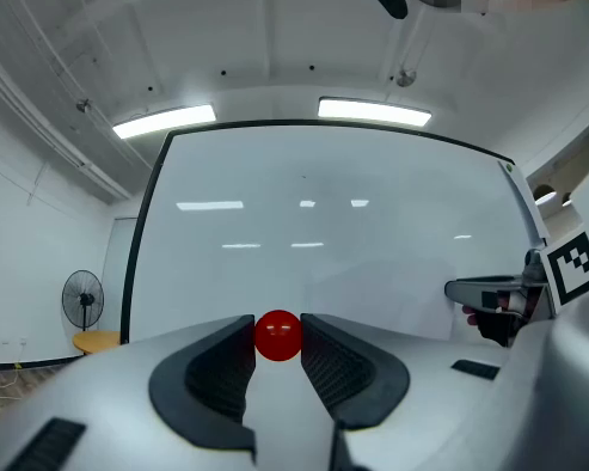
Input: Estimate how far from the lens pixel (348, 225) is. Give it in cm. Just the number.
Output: 29.1
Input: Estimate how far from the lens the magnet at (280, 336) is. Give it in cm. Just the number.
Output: 10.1
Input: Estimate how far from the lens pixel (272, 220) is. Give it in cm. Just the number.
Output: 28.7
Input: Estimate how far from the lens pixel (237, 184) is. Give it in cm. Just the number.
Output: 30.4
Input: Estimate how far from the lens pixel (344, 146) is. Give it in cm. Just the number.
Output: 34.6
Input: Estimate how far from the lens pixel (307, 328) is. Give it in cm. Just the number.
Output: 9.9
